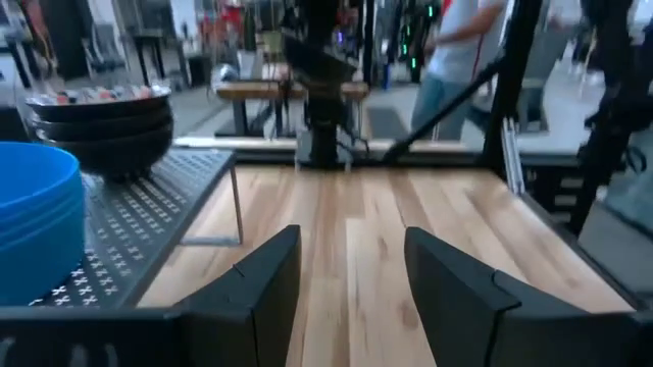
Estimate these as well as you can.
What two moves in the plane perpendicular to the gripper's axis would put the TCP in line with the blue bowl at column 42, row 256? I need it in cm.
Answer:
left by 16.9; down by 4.3
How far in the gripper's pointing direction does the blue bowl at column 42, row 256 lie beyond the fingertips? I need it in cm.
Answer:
6.0
